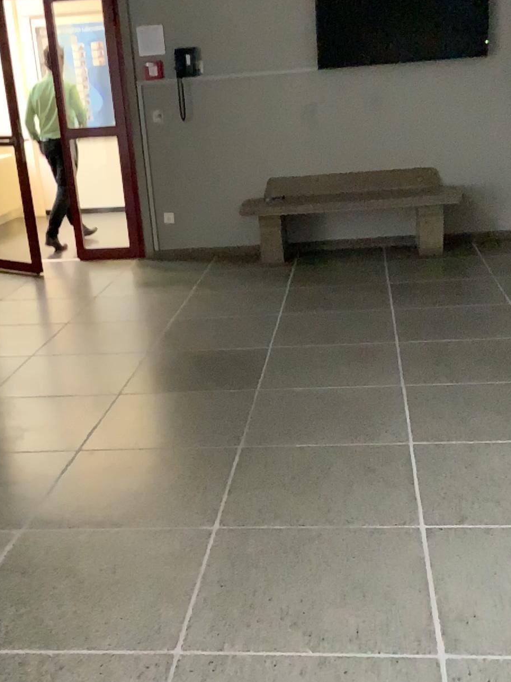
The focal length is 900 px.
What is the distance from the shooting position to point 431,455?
3.44 m

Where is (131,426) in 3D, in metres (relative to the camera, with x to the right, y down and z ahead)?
(-0.54, 0.38, 3.94)

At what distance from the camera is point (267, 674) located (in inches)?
88.2

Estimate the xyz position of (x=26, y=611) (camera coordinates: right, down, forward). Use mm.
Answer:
(-667, 790, 2582)

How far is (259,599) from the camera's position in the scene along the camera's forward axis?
8.44 feet

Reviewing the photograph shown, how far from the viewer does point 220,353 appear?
4809mm

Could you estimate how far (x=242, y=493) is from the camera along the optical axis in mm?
3237

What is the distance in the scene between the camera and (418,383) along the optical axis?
4.21 meters

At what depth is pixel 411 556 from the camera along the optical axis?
2.74 m

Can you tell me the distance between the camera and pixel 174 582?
2695 mm

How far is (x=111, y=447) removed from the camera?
3734mm
